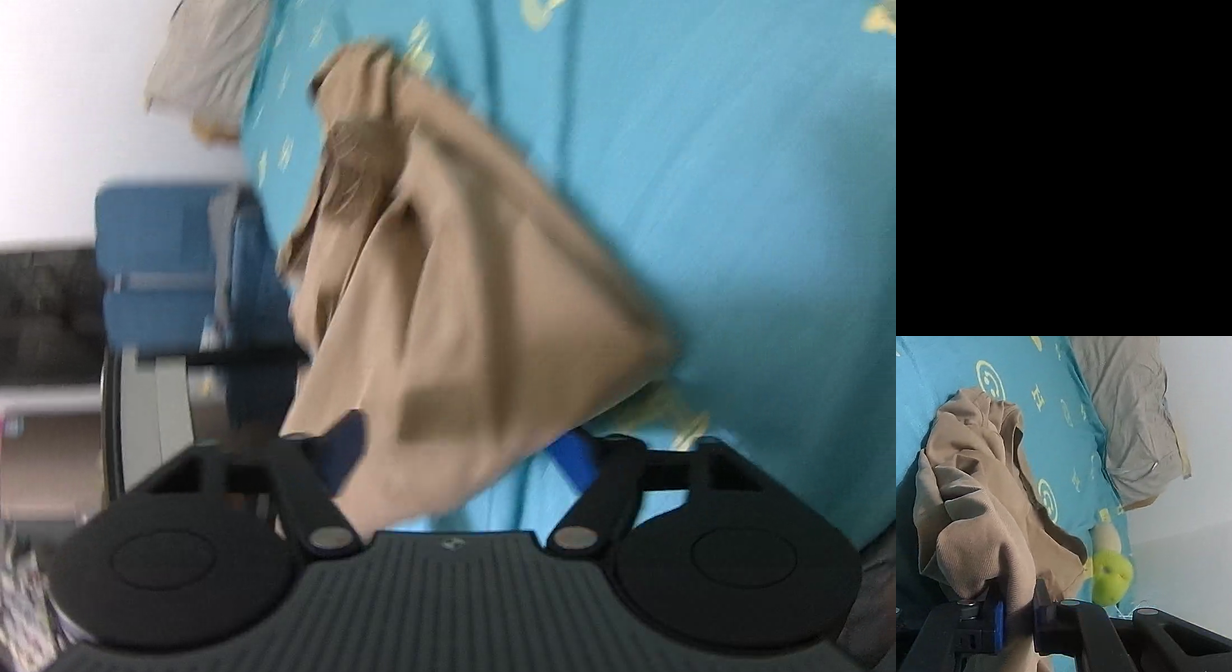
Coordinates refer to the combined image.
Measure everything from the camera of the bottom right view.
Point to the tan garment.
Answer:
(977, 499)

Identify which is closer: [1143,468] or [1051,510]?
[1051,510]

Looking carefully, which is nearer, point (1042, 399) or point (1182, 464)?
point (1042, 399)

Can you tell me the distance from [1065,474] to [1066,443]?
0.328 ft

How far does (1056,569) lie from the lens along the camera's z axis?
44.7 centimetres

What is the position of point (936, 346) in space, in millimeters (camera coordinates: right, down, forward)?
(-144, -186, 372)

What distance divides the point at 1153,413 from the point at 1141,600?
0.71 m

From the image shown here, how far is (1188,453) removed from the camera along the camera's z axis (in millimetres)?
1389

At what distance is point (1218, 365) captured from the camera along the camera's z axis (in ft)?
3.93

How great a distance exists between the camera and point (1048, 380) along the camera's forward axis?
2.563ft

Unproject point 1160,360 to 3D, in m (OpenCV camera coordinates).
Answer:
(0.340, -0.481, 1.130)

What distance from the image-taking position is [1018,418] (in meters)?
0.42

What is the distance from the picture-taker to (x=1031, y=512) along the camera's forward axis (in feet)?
1.49

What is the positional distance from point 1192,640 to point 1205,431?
1.40 meters

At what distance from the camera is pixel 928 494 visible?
0.20m

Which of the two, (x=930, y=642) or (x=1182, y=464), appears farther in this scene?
(x=1182, y=464)

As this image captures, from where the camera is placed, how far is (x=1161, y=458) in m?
1.24

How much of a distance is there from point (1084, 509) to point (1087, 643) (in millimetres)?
712
